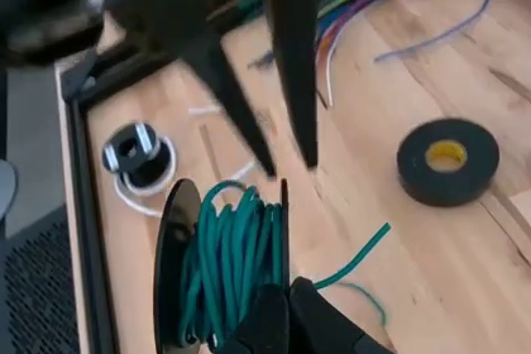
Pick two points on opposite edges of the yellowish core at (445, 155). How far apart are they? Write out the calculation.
Actual size ≈ 2.7 cm
Opposite edges: (445, 140), (445, 172)
Size in the image = 172 - 140 = 32 px
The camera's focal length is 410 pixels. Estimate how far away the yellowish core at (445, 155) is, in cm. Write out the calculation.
Distance = focal length · actual size / size in the image = 410 · 2.7 / 32 = 34.6 cm
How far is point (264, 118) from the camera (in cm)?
44.0
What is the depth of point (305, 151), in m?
0.149
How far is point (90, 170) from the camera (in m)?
0.494
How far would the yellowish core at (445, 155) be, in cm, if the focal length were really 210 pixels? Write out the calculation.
Distance = focal length · actual size / size in the image = 210 · 2.7 / 32 = 17.7 cm
